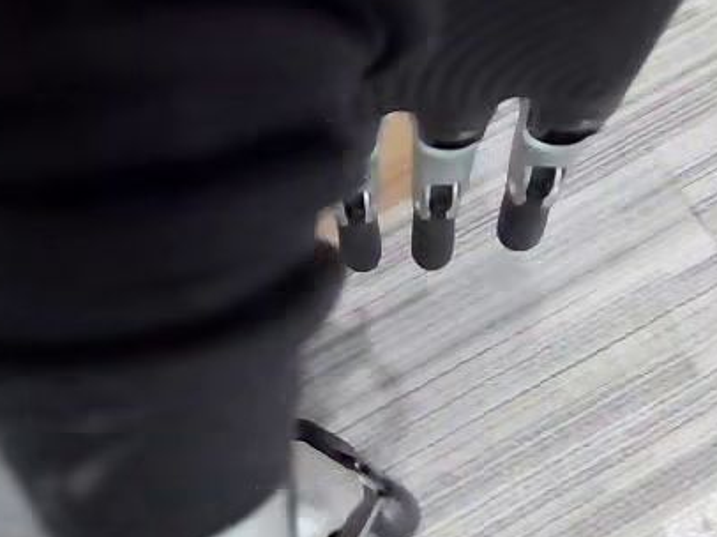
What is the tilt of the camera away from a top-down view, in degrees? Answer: Approximately 16 degrees
